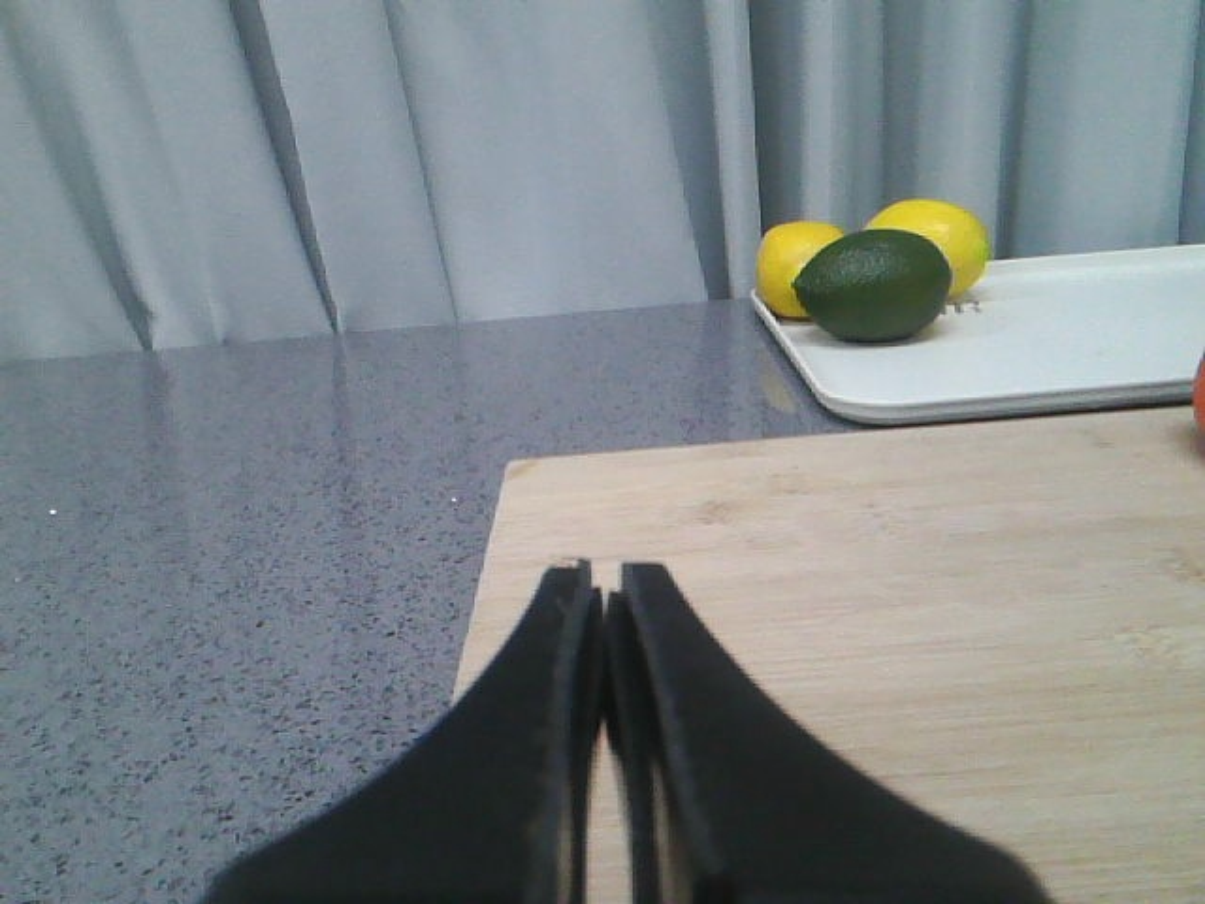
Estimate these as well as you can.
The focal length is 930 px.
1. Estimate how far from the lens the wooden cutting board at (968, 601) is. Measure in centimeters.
26.5 centimeters
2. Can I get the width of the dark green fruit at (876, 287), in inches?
3.1 inches
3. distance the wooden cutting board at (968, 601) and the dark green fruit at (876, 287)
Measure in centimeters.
28.7 centimeters
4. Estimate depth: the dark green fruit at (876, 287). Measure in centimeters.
51.9 centimeters
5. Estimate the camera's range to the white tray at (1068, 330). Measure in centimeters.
54.4 centimeters
